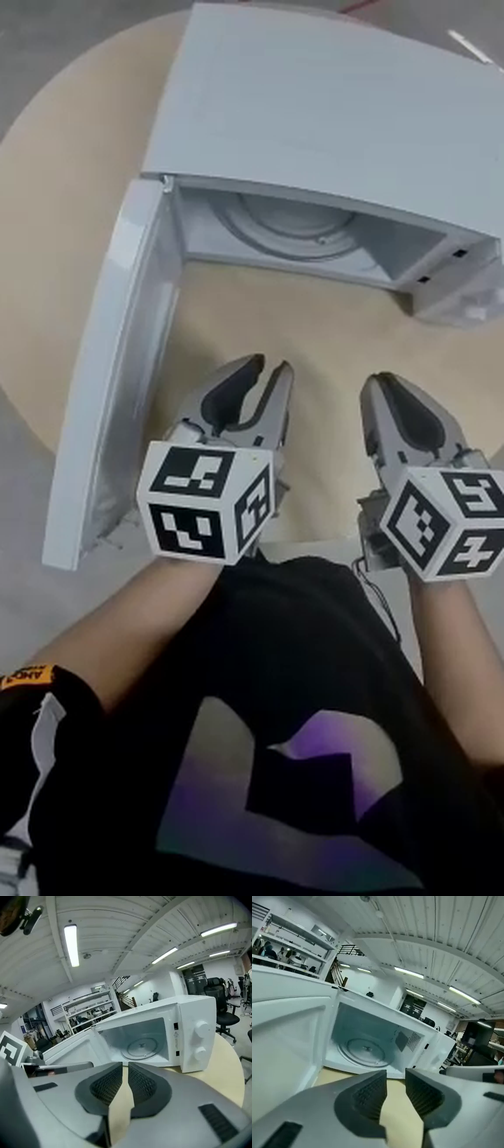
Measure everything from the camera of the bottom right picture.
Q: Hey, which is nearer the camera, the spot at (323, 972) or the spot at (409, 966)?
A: the spot at (323, 972)
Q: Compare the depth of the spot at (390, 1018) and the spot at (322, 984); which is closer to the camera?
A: the spot at (322, 984)
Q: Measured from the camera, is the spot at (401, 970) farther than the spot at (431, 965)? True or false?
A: true
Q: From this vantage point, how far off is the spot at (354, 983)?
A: 536 centimetres
